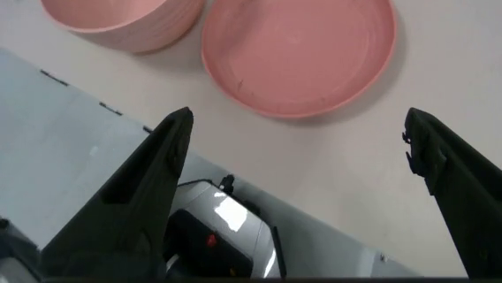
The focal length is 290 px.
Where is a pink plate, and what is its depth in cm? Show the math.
Pixel: (298, 37)
Edges: (201, 41), (394, 41)
Apparent size = 394 − 201 = 193 px
Real size ≈ 16.9 cm
Distance = focal length × real size ÷ apparent size = 290 × 16.9 ÷ 193 = 25.4 cm
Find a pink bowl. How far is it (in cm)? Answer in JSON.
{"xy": [122, 1], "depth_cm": 30.8}
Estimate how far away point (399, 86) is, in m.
0.237
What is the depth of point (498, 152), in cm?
20.8
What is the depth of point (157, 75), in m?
0.277
